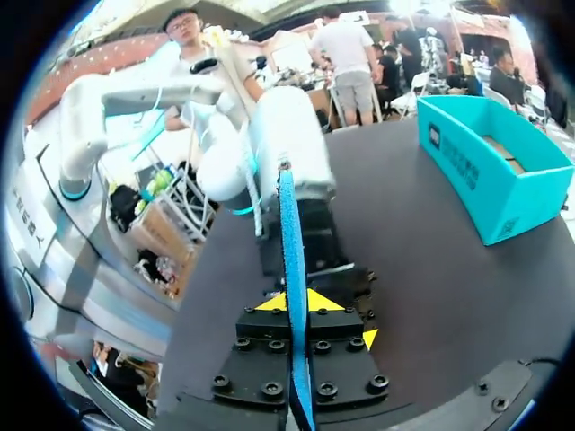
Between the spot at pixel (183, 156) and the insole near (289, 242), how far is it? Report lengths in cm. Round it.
308 centimetres
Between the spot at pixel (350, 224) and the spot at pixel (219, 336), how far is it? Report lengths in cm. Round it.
33 centimetres
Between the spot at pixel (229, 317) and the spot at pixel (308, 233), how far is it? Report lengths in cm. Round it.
25 centimetres
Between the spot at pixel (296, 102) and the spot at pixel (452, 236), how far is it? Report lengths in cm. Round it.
32 centimetres
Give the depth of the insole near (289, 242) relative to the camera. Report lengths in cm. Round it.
8 centimetres
